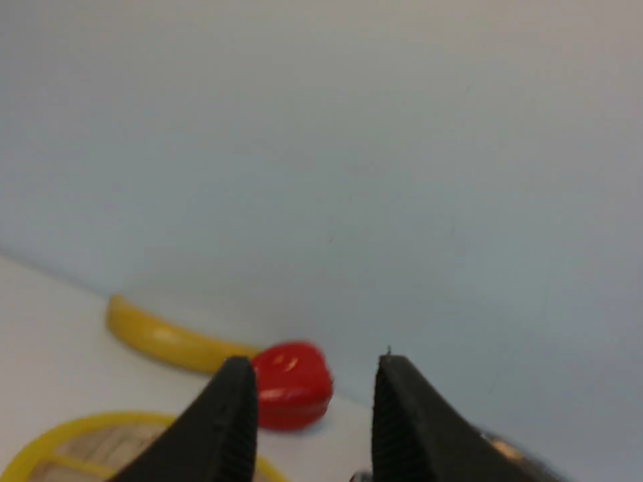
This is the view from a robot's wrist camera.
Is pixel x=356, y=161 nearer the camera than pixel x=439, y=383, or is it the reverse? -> pixel x=356, y=161
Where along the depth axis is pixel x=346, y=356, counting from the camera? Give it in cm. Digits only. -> 60.9
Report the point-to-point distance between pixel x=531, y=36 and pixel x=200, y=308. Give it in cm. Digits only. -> 37.9
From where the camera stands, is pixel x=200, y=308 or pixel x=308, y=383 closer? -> pixel x=308, y=383
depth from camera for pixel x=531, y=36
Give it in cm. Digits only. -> 49.4
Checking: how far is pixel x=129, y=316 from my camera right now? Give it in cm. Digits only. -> 52.1
